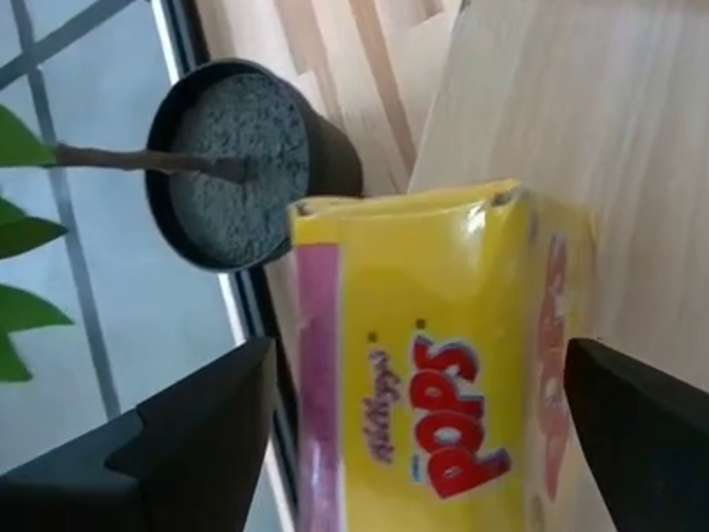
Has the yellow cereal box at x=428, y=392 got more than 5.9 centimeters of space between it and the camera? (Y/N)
Y
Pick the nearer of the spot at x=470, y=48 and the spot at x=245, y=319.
the spot at x=470, y=48
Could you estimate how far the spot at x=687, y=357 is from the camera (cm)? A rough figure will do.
17 centimeters
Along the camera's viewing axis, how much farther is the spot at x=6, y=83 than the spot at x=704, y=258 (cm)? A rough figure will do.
181 centimeters
